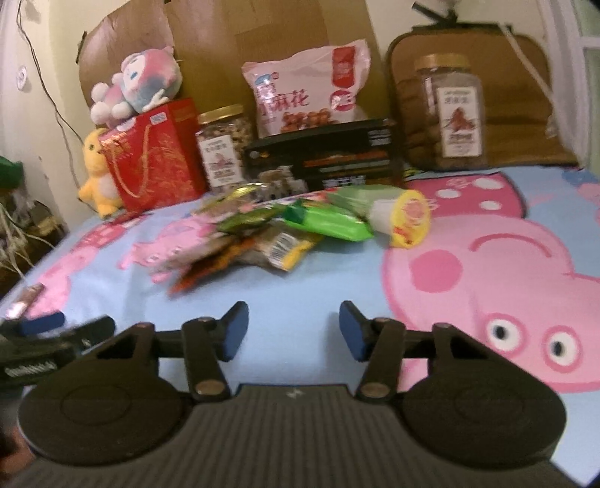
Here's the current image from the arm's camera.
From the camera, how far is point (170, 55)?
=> 45.1 cm
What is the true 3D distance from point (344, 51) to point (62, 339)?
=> 54.2 cm
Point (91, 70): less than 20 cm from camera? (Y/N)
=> N
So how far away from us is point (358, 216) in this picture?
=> 24.8 cm
